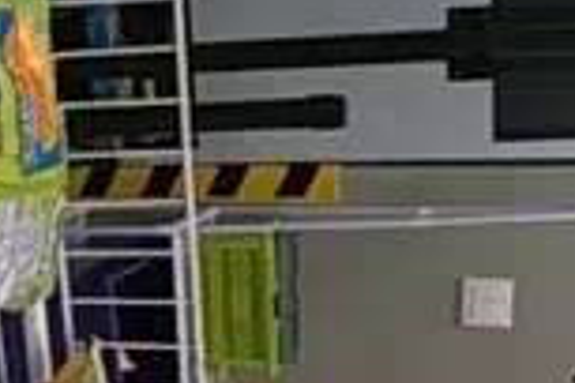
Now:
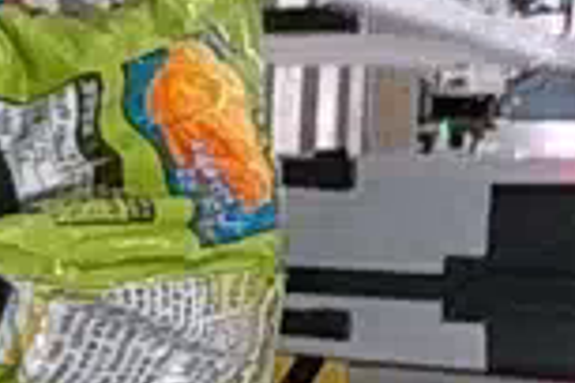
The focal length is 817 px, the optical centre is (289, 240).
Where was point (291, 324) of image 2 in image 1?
[279, 118]
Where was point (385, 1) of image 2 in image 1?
out of view
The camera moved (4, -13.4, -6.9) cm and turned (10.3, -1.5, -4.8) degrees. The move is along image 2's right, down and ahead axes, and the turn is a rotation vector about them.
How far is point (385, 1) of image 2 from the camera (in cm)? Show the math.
Match in image 1: out of view, so can't triangulate
Depth ≈ 33.3 cm
